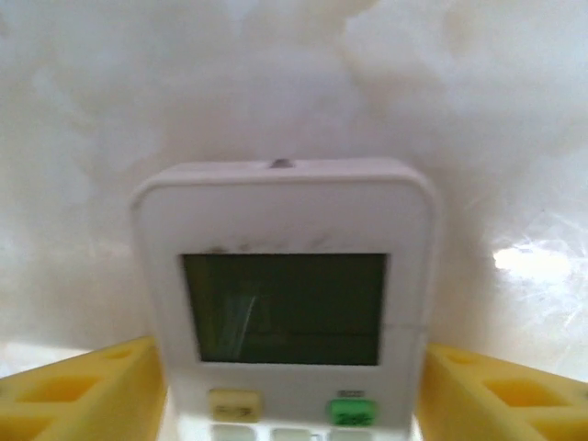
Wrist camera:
What depth does the camera see the spot at 481,231 at? Round it. Reply in plain English.
The range from the camera to the spot at 481,231 is 3 inches.
How far is the spot at 519,33 located from the spot at 341,247? Round it. Reply in plain English.
Measured in 3D, the distance from the spot at 519,33 to the spot at 341,247 is 2 inches.
I want to know how far the spot at 269,26 is from the spot at 284,306. Round it. Reply in plain English.
As the crow flies, the spot at 269,26 to the spot at 284,306 is 2 inches.
